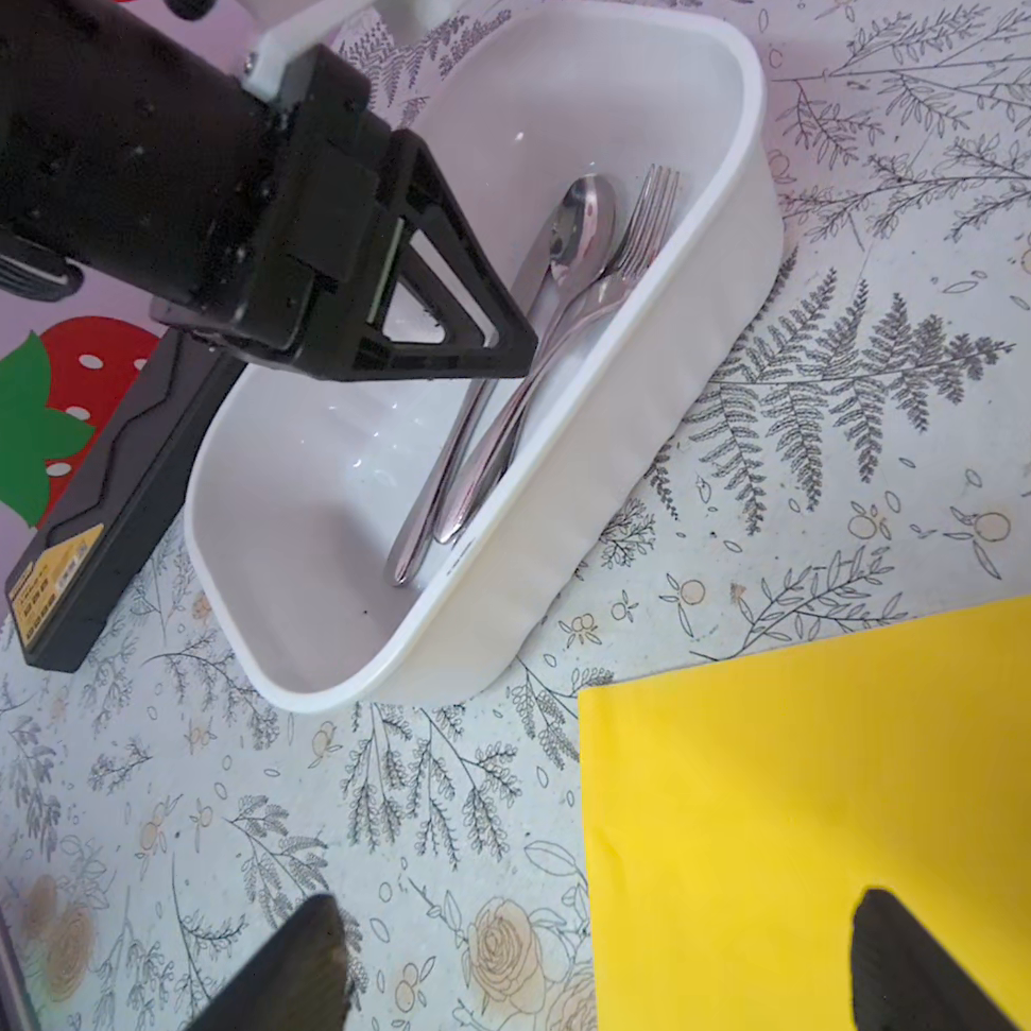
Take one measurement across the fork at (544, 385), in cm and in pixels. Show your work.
Physical size ≈ 17.5 cm
Opposite edges: (445, 543), (678, 172)
Size in the image = √((678 - 445)² + (543 - 172)²) = 438 px
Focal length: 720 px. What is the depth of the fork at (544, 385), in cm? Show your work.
Depth = focal length · physical size / size in the image = 720 · 17.5 / 438 = 28.8 cm
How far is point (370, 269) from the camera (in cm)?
18.8
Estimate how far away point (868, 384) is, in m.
0.228
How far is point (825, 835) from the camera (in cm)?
19.0
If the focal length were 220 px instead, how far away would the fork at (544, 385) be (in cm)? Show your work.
Depth = focal length · physical size / size in the image = 220 · 17.5 / 438 = 8.8 cm
